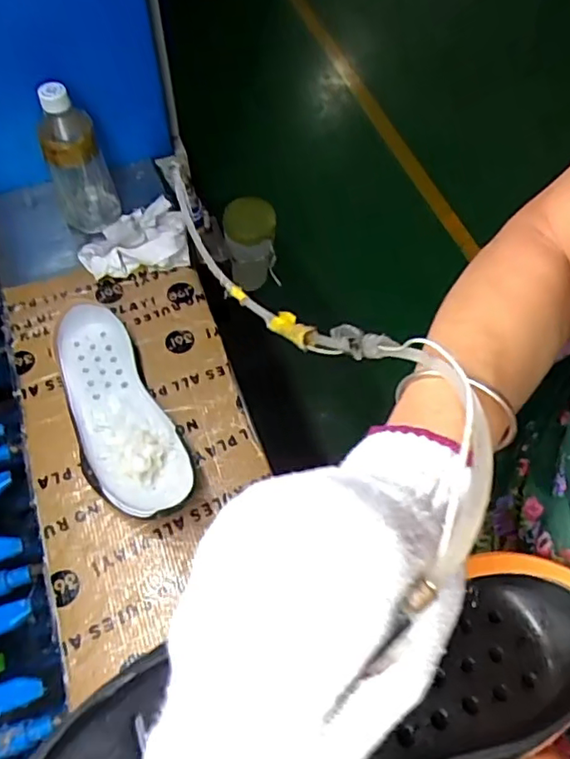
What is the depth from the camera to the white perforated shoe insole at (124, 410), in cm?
62.6
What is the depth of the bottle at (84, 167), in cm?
73.1
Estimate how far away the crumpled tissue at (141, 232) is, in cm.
75.8
